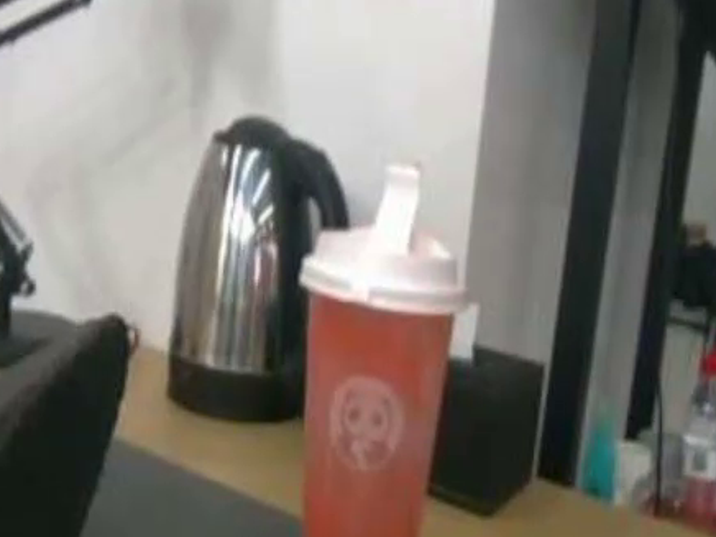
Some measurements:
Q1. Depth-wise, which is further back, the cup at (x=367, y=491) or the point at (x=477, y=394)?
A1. point at (x=477, y=394)

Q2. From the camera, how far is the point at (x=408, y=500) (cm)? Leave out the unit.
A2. 41.6

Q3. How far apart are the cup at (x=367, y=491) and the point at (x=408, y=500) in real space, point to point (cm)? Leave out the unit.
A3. 2.4

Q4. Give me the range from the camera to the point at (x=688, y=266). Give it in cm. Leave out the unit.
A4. 176.8

